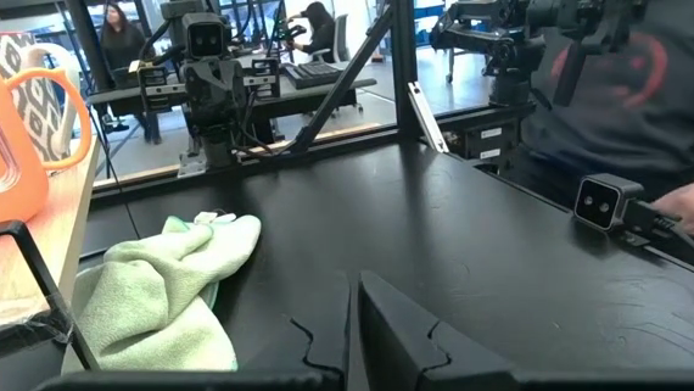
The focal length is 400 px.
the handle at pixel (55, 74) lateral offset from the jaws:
Left 17 cm.
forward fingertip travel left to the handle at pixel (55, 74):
15 cm.
